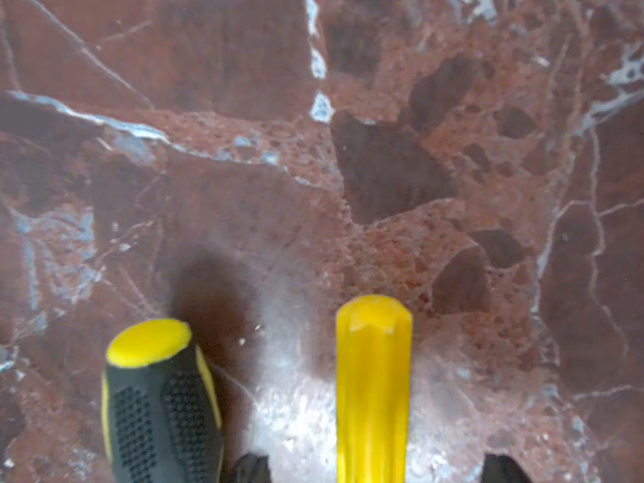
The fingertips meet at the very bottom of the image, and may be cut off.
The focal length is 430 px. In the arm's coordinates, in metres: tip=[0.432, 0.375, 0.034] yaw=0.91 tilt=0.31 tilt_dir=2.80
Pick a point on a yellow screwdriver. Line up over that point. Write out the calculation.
Yellow screwdriver: at (373, 425)
Going straight down, the gripper lands at: (379, 456)
Gap right in the picture ≈ -0.001 m
Gap up in the picture ≈ 0.007 m
Picture right, in the arm's axes = (cos(yaw), sin(yaw)) = (cos(0.91), sin(0.91)) = (0.614, 0.790)
Picture up, in the arm's axes = (-sin(yaw), cos(yaw)) = (-0.790, 0.614)
Move = gap right × picture right + gap up × picture up = -0.001 × (0.614, 0.790) + 0.007 × (-0.790, 0.614) = (-0.006, 0.004) m
New position = tip + move = (0.432, 0.375) + (-0.006, 0.004) = (0.426, 0.379) m
Length of the move = √((-0.006)² + 0.004²) = 0.007 m
Lined up to begin with (within 0.02 m)? 0.007 < 0.02, so yes
